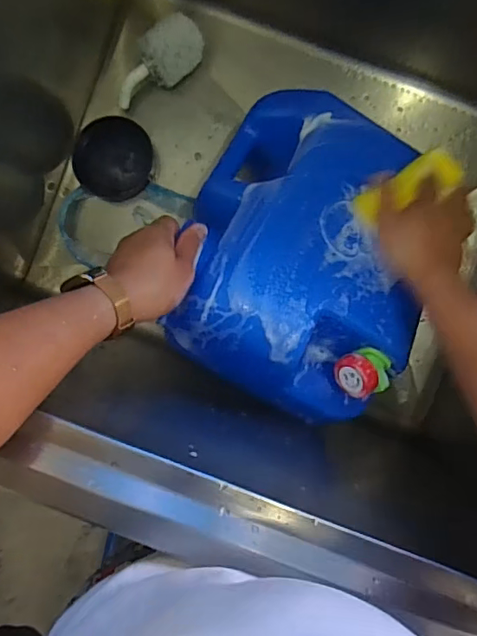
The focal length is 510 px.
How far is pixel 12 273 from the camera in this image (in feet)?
2.304

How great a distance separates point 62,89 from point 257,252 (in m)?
0.451

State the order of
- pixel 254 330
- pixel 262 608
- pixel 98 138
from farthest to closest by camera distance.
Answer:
pixel 98 138
pixel 254 330
pixel 262 608

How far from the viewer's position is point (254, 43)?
66.8 cm

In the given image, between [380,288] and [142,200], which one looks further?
[142,200]

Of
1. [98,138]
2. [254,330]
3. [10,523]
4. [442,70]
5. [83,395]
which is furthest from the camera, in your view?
[10,523]

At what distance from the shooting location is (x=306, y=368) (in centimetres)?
49.6

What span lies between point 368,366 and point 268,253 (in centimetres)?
13.4

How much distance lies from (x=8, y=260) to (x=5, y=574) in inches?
31.29

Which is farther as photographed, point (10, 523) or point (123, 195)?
point (10, 523)

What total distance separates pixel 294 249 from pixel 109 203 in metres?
0.339

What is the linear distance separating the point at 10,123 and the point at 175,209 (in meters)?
0.235

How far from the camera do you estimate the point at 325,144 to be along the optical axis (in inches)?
20.14

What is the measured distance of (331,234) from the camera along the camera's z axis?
47.7cm

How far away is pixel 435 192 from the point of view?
1.662 ft

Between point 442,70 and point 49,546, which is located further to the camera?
point 49,546

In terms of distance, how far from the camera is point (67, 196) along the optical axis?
69.0 cm

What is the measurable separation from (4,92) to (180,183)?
0.244 m

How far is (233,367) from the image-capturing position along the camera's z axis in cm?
50.6

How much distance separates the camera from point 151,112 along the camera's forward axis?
68.7 cm

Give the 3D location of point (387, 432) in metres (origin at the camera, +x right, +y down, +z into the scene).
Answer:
(0.216, 0.165, 0.737)

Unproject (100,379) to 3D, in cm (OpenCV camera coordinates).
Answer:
(-20.6, 9.1, 75.9)

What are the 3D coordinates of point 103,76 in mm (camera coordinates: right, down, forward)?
(-190, -341, 703)
